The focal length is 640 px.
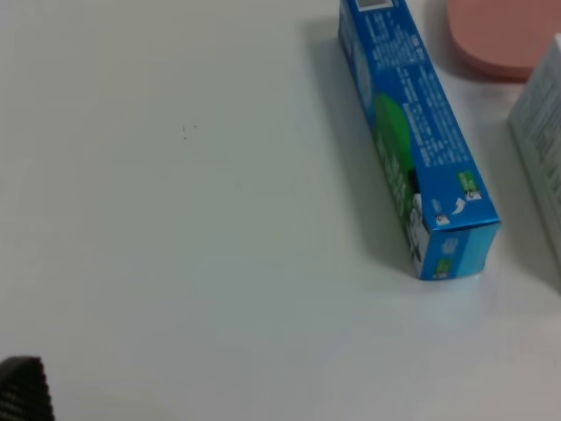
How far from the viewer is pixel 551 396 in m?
0.35

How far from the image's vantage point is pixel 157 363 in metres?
0.37

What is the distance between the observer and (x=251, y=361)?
1.204 ft

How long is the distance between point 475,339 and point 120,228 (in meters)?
0.23

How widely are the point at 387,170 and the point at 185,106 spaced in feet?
0.54

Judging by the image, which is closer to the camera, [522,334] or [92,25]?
[522,334]

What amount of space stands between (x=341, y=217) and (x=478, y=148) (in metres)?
0.12

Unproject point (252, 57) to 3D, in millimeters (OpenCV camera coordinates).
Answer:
(-22, -124, 518)

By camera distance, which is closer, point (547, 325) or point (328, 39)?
point (547, 325)

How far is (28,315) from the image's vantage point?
0.39m

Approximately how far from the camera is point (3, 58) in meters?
0.53

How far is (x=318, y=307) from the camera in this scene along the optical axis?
0.39 metres

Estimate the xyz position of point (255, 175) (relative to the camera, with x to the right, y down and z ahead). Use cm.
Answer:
(-1.7, -2.4, 44.7)

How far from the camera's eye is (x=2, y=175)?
0.46 metres

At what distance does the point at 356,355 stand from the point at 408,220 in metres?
0.09

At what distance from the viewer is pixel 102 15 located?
0.56 meters

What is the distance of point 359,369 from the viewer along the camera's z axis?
362mm

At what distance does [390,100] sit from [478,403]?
0.19 m

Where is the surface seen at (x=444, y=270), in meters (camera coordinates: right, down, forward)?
(0.100, 0.036, 0.385)

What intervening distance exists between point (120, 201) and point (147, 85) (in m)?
0.11

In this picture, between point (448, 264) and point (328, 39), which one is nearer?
point (448, 264)
